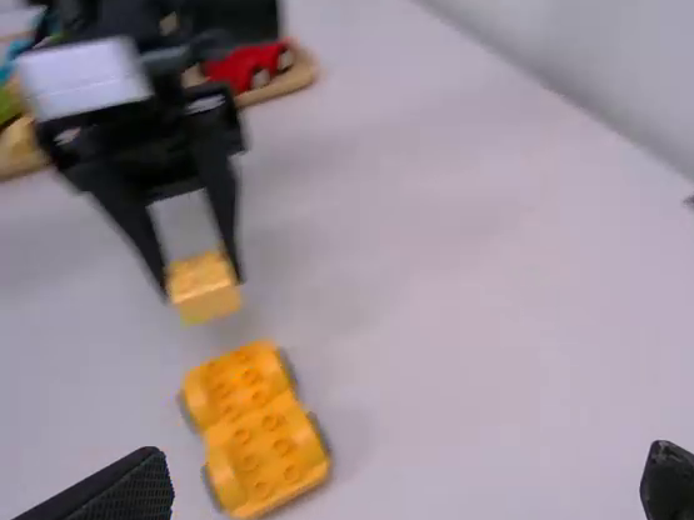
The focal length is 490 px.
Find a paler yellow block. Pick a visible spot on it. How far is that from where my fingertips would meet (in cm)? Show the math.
Where the fingertips would meet: at (405, 471), depth ~ 9.5 cm
Paler yellow block: at (201, 283), depth ~ 25.2 cm
Ahead = object depth - fingertip depth = 25.2 - 9.5 = 15.7 cm
Right of the fingertips ~ -10.4 cm
Down from the fingertips ~ -3.9 cm
Straight-line distance = sqrt(ahead**2 + right**2 + down**2) = sqrt(15.7**2 + (-10.4)**2 + (-3.9)**2) = 19.2 cm
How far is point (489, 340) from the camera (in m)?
0.323
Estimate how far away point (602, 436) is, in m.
0.283
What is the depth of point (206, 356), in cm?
31.3
